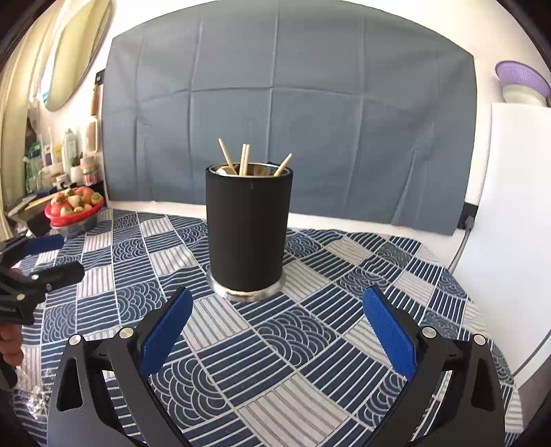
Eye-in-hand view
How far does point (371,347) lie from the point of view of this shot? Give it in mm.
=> 202 mm.
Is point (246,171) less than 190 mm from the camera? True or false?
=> False.
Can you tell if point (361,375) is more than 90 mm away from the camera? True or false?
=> True.
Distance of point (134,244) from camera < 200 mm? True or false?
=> False.
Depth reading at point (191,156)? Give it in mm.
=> 493 mm.
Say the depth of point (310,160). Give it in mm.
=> 469 mm.
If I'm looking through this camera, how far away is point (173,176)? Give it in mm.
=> 523 mm.
